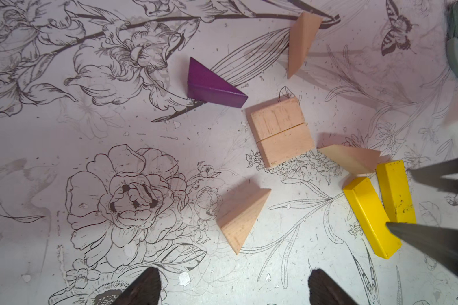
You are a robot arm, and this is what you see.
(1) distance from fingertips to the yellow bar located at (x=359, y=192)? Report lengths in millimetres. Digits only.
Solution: 201
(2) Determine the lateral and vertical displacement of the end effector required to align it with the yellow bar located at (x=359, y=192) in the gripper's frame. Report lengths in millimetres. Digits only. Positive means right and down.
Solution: 147, 38
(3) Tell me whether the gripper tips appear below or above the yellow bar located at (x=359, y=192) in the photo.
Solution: below
